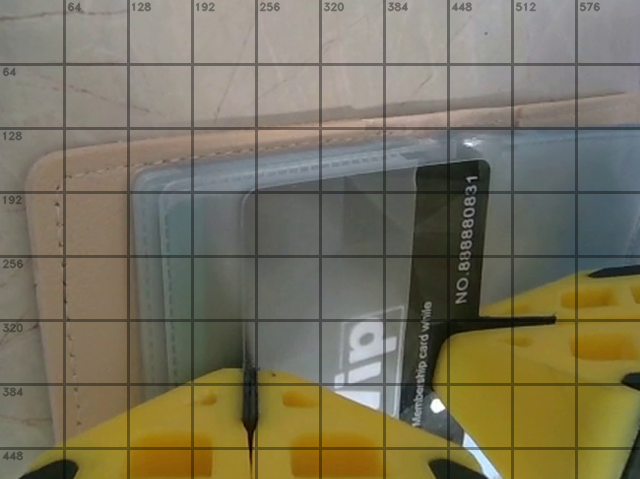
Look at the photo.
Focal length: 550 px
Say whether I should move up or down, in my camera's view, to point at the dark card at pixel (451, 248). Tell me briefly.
Needs to go up.
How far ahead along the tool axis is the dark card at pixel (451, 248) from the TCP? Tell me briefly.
Something like 26 mm.
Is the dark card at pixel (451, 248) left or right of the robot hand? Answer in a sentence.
The answer is right.
